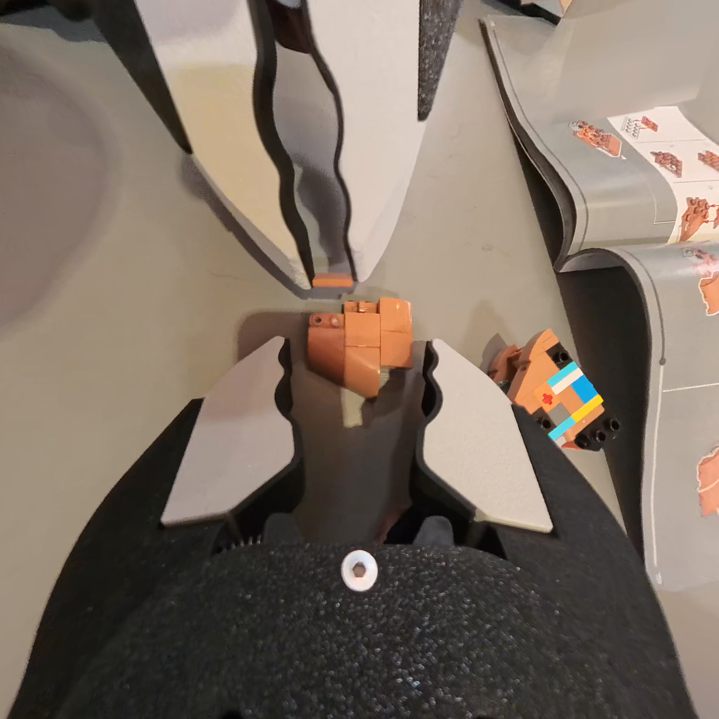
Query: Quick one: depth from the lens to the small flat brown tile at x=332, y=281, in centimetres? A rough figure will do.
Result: It's roughly 12 cm from the lens.
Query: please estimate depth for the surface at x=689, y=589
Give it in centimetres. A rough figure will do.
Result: The depth is 14 cm.
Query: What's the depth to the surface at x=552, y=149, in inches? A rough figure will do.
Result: 7 in or so.
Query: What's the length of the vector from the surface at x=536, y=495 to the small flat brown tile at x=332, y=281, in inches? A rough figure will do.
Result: 4 in
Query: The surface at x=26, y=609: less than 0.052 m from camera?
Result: no
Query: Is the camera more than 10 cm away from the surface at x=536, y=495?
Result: no
